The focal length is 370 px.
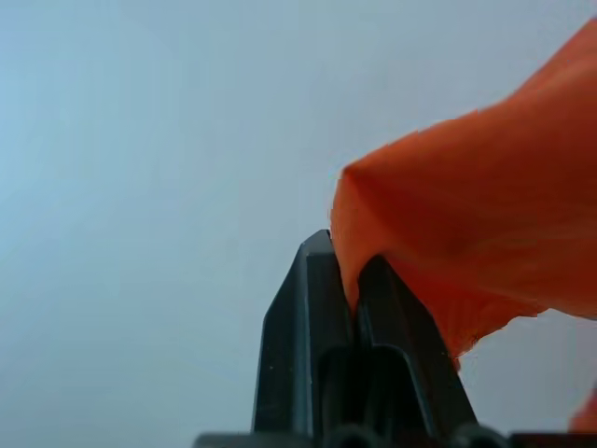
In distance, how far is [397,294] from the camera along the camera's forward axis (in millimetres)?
68

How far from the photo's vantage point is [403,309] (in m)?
0.07

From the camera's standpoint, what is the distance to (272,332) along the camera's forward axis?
64 mm

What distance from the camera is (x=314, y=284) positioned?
6.8cm

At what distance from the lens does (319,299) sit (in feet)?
0.22

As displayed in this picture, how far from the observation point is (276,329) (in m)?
0.07

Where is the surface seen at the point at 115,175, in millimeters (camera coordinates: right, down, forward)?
(-183, -49, 371)

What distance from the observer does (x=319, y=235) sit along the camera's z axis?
0.250 feet

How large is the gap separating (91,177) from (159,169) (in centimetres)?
7.7

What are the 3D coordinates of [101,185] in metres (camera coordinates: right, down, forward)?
(-0.200, -0.040, 0.375)

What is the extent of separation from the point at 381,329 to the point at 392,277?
12 mm

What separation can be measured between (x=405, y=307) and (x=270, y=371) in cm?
2.7

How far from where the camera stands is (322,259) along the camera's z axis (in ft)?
0.24

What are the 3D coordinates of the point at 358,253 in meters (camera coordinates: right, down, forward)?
(0.012, 0.006, 0.073)

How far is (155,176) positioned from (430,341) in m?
0.35

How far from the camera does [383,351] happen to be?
0.06 m
